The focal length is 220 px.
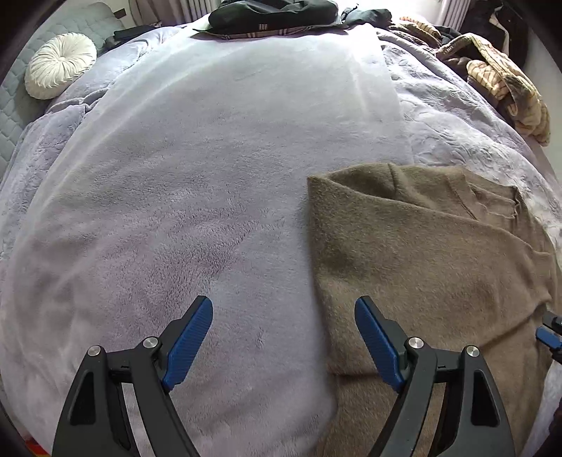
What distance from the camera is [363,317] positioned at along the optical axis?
10.0 cm

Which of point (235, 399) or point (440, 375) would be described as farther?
point (235, 399)

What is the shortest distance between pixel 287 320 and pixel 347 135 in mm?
193

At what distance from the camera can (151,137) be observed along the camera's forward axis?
186 millimetres

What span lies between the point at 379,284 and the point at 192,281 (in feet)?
0.473

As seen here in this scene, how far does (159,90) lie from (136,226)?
0.685 feet

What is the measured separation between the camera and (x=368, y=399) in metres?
0.116

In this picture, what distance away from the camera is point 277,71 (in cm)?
23.5

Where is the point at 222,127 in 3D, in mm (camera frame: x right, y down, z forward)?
(-63, -117, 201)

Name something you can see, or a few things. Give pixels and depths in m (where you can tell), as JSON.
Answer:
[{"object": "tan sweater", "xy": [421, 253], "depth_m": 0.161}, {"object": "lilac fleece blanket", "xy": [182, 182], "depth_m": 0.179}, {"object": "white round cushion", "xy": [59, 65]}]

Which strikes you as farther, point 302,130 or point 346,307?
point 302,130

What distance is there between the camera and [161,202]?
172 mm

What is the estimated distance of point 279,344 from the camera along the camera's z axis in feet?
0.466

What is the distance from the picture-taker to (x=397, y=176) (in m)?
0.183

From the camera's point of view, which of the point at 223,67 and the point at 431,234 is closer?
the point at 431,234

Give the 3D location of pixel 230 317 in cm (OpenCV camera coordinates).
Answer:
(-3.7, 5.8, 14.8)

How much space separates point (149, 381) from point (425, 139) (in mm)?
334

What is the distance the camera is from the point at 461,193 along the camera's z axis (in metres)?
0.179
